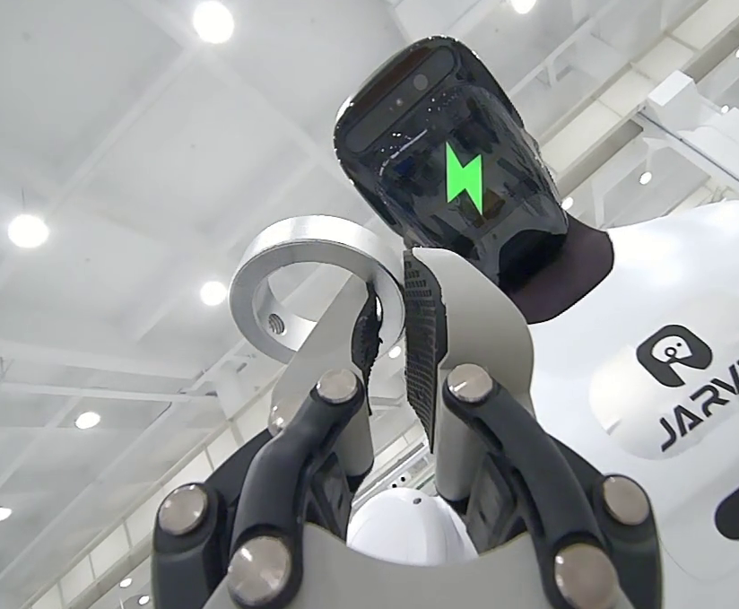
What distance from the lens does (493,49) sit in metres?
4.12

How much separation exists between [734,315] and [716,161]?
199.94 inches

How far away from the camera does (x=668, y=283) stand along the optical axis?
0.776 feet

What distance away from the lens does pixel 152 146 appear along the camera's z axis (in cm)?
370.7

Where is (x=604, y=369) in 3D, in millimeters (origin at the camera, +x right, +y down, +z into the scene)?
(131, 38, 232)

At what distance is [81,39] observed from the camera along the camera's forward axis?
3.11 meters

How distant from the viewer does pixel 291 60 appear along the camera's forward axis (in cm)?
360.8

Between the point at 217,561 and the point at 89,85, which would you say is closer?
the point at 217,561

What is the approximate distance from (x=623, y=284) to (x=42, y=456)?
6.67m

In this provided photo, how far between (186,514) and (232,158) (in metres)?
4.35

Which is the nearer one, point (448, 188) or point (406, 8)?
point (448, 188)

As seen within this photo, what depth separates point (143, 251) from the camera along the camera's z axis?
14.147ft

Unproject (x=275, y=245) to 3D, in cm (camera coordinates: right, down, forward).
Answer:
(-2.7, -1.7, 12.6)

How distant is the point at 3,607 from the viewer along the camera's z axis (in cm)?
636.2

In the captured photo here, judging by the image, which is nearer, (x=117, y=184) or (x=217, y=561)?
(x=217, y=561)

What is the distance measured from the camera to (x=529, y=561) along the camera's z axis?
0.197 feet

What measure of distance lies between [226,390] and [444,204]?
5731mm

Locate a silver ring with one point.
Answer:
(299, 235)
